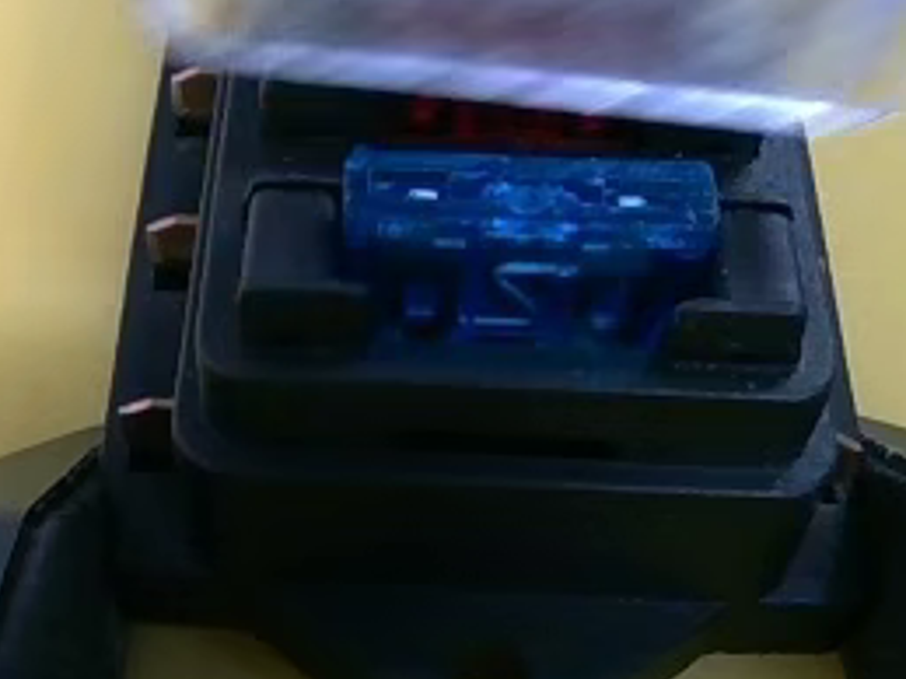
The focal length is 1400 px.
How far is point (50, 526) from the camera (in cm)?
7.7
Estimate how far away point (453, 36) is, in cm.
8.4
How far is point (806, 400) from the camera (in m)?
0.078
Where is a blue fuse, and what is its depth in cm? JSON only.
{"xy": [473, 239], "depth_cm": 7.6}
